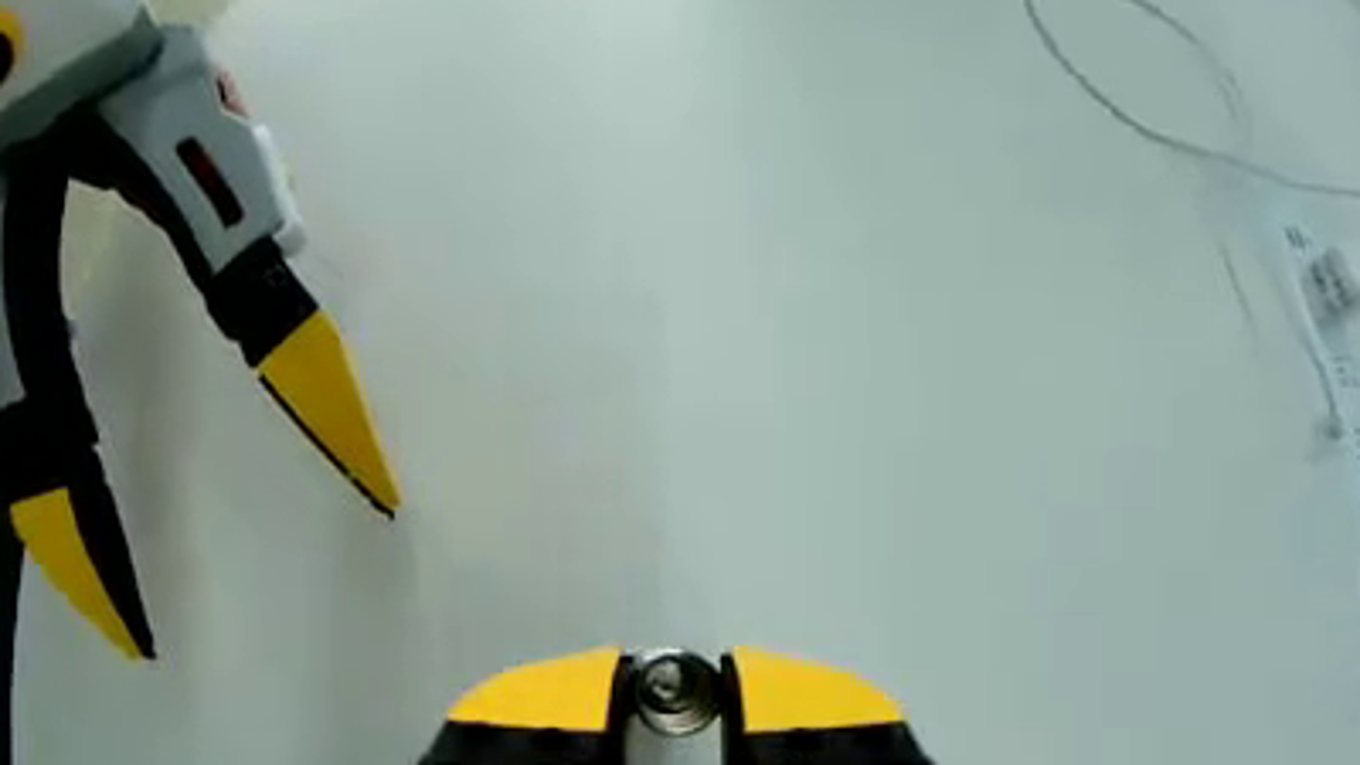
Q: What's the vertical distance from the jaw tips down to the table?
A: 67 mm
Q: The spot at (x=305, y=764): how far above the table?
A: 0 mm
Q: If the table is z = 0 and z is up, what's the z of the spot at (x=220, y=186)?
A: 86 mm
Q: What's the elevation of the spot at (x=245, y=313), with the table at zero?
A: 73 mm
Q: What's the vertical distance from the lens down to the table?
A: 206 mm
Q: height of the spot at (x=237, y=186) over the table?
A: 85 mm
